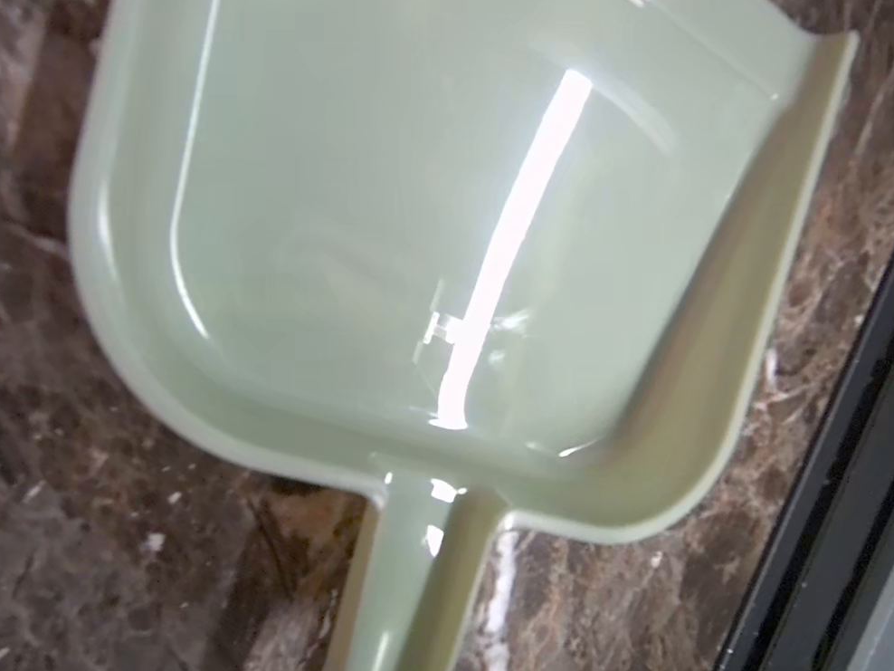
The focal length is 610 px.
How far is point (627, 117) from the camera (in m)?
0.127
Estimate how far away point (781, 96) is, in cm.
14.1
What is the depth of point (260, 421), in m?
0.107
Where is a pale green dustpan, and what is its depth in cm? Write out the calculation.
Position in the image: (451, 96)
Edges: (94, 329), (717, 474)
Apparent size = sqrt((717 - 94)^2 + (474 - 329)^2) = 640 px
Real size: about 12.1 cm
Distance from the camera = focal length * real size / apparent size = 610 * 12.1 / 640 = 11.5 cm
